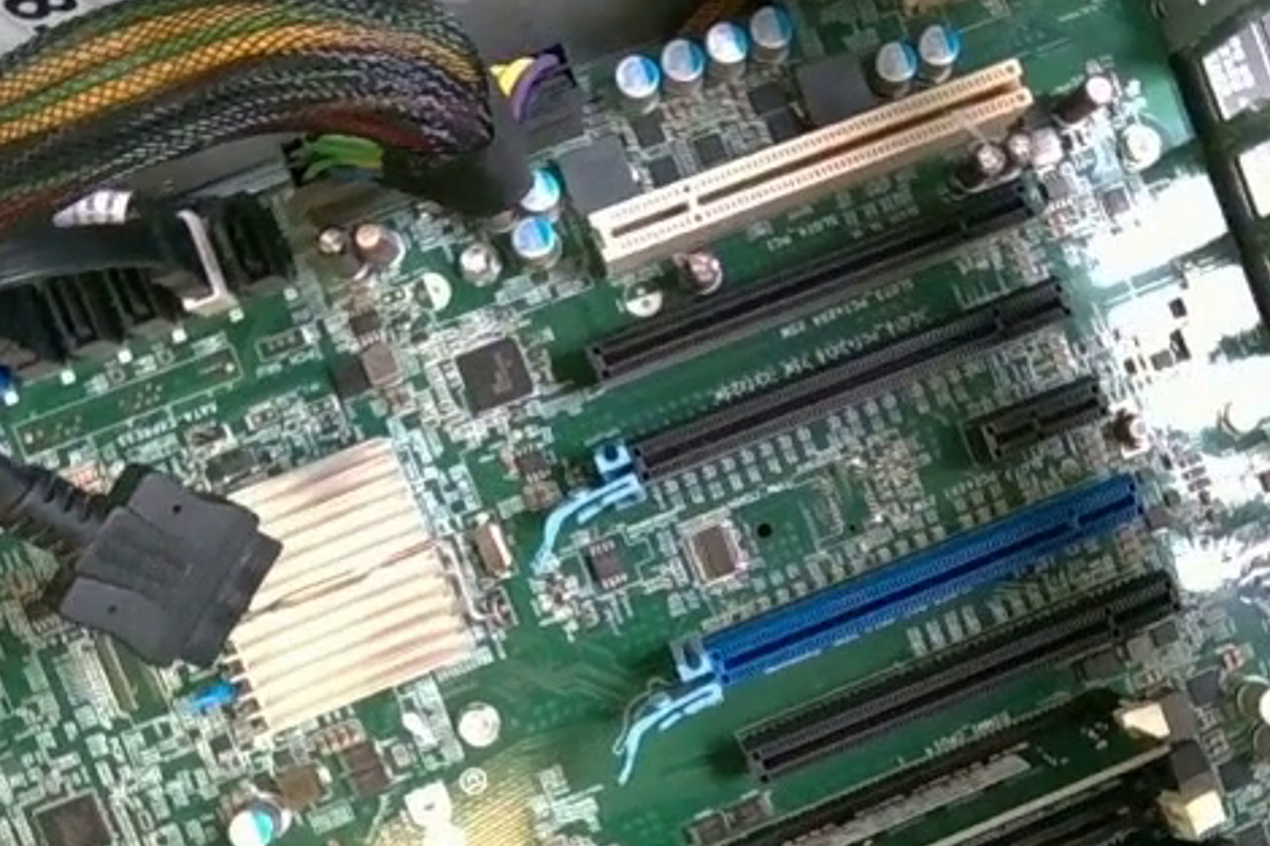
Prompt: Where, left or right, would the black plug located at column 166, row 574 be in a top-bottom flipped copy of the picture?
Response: left

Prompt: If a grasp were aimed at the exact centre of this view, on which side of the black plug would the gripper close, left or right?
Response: right

